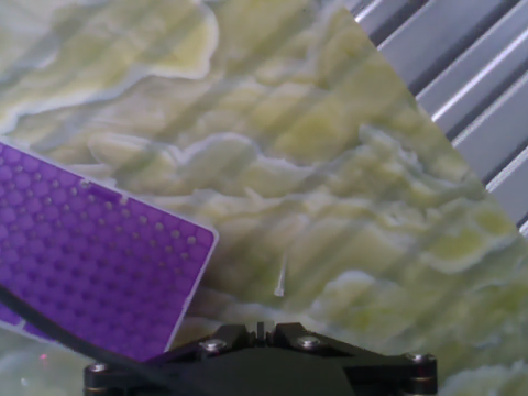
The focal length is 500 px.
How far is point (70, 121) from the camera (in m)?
0.283
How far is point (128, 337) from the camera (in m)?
0.254
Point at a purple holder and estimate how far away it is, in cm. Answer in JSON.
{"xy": [92, 253], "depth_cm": 24.7}
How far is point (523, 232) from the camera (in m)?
0.336
